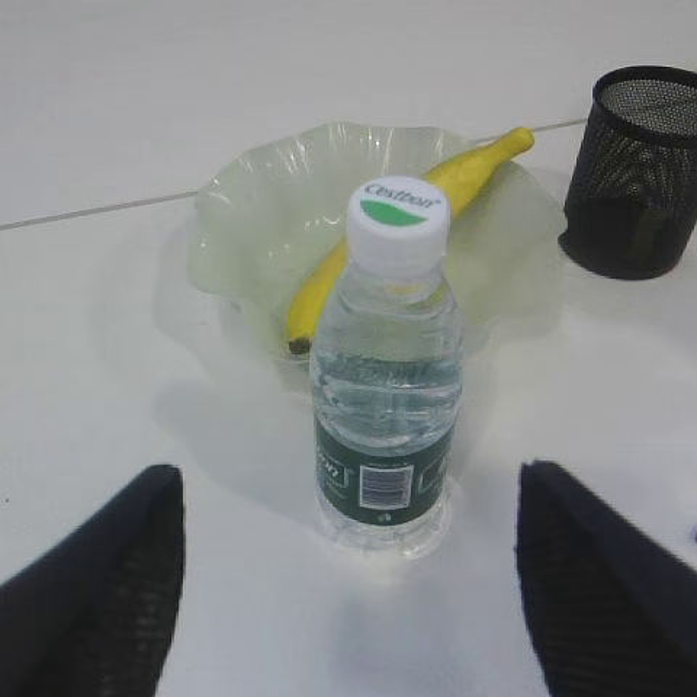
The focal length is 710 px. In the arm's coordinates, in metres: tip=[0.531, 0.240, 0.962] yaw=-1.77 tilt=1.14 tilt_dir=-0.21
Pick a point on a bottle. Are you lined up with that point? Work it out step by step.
Bottle: pixel (386, 352)
Going straight down, the gripper lands: below the image
Offset right in the image ≈ 0.016 m
Offset up in the image ≈ 0.101 m
Image right, in the arm's axes = (cos(yaw), sin(yaw)) = (cos(-1.77), sin(-1.77)) = (-0.198, -0.980)
Image up, in the arm's axes = (-sin(yaw), cos(yaw)) = (0.980, -0.198)
Move = offset right · image right + offset up · image up = 0.016 · (-0.198, -0.980) + 0.101 · (0.980, -0.198) = (0.096, -0.036) m
Target = tip + move = (0.531, 0.240) + (0.096, -0.036) = (0.627, 0.204) m
Distance to move = √(0.096² + (-0.036)²) = 0.103 m
Lined up (within 0.02 m)? 0.103 ≥ 0.02, so no
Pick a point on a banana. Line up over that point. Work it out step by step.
Banana: pixel (461, 174)
Going straight down, the gripper lands: below the image
Offset right in the image ≈ 0.074 m
Offset up in the image ≈ 0.309 m
Image right, in the arm's axes = (cos(yaw), sin(yaw)) = (cos(-1.77), sin(-1.77)) = (-0.198, -0.980)
Image up, in the arm's axes = (-sin(yaw), cos(yaw)) = (0.980, -0.198)
Move = offset right · image right + offset up · image up = 0.074 · (-0.198, -0.980) + 0.309 · (0.980, -0.198) = (0.288, -0.134) m
Target = tip + move = (0.531, 0.240) + (0.288, -0.134) = (0.819, 0.106) m
Distance to move = √(0.288² + (-0.134)²) = 0.318 m
Lined up to begin with (within 0.02 m)? 0.318 ≥ 0.02, so no
